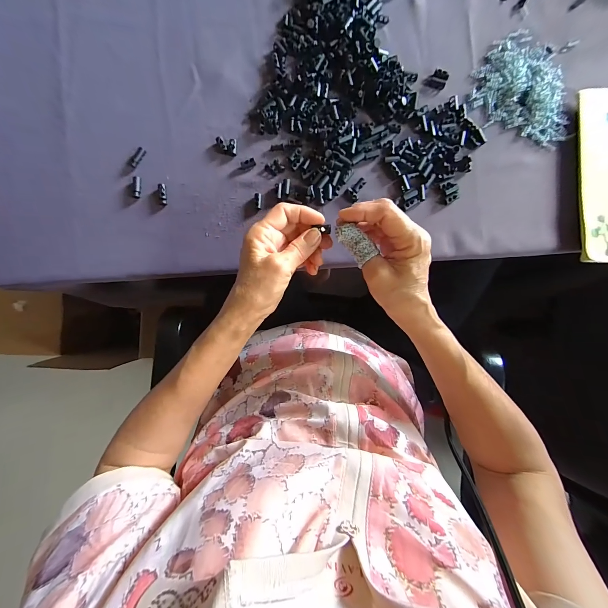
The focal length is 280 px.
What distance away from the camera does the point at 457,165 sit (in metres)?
0.340

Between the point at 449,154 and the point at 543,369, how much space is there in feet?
1.804

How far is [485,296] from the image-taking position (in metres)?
0.734

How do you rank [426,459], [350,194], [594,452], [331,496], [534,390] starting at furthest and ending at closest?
[534,390] → [594,452] → [350,194] → [426,459] → [331,496]

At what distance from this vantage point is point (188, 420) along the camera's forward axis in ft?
0.960

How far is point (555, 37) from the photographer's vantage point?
1.187 ft

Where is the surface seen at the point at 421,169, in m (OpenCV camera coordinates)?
(0.141, -0.161, 0.339)

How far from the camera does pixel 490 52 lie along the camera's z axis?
352mm

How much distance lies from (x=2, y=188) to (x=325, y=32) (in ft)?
1.403

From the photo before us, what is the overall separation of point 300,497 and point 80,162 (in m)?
0.435

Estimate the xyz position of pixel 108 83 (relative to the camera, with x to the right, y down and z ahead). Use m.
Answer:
(-0.242, -0.272, 0.350)

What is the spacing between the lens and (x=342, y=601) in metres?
0.163

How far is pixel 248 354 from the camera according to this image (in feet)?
1.182

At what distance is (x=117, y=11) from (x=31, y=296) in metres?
0.651

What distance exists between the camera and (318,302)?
0.527 meters

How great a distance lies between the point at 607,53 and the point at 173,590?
698 millimetres

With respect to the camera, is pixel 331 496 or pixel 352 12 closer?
pixel 331 496

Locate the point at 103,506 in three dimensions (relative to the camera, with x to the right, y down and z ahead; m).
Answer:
(-0.163, 0.165, 0.230)

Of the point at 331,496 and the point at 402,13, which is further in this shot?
the point at 402,13

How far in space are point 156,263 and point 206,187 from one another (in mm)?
111

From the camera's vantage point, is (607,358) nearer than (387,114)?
No

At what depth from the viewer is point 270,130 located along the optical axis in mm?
343

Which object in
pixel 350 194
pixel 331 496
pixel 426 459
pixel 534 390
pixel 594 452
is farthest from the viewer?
pixel 534 390
